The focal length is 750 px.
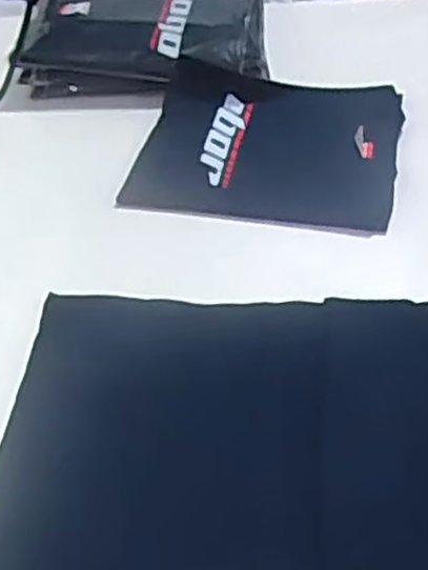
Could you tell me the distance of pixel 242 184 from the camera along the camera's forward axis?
95.7 centimetres

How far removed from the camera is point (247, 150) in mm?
1009

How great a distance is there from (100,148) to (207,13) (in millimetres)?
263

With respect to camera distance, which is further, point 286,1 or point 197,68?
point 286,1

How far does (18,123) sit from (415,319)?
637 millimetres

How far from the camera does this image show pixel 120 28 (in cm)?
115.6

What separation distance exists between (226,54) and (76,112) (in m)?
0.235

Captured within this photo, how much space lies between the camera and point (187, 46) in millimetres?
1104

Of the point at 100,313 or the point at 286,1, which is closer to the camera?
the point at 100,313

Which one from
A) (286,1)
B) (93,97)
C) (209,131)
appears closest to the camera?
(209,131)

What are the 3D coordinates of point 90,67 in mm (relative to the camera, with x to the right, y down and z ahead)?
(-185, -327, 1129)

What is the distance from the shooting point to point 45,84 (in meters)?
1.116

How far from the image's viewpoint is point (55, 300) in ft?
2.664

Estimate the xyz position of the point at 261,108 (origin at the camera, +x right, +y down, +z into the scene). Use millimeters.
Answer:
(66, -248, 1061)

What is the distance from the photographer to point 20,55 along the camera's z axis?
1102 millimetres

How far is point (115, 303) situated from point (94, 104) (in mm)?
419

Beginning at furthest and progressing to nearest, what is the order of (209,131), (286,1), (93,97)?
1. (286,1)
2. (93,97)
3. (209,131)

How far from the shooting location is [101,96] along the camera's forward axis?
3.661 feet

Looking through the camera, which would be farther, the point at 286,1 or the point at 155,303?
the point at 286,1

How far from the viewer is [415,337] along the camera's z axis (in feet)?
2.533

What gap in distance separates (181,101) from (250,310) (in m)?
0.377

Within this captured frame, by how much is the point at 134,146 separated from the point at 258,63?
218 millimetres

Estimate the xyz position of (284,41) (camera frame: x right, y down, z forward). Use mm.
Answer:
(130, -452, 1401)
